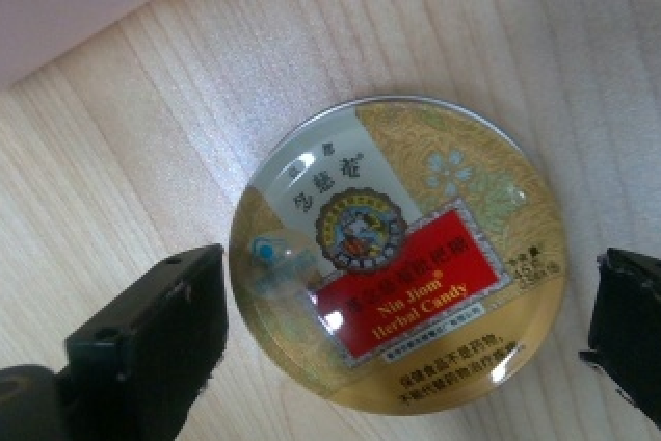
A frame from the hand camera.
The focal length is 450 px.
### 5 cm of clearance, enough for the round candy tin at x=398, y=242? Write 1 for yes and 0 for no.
0

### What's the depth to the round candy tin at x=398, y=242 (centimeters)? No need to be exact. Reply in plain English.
The z-distance from the camera to the round candy tin at x=398, y=242 is 10 cm.

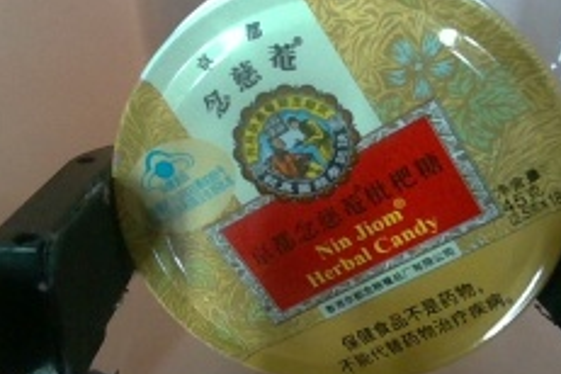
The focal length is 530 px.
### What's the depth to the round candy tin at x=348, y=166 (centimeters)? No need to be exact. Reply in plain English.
The z-distance from the camera to the round candy tin at x=348, y=166 is 8 cm.

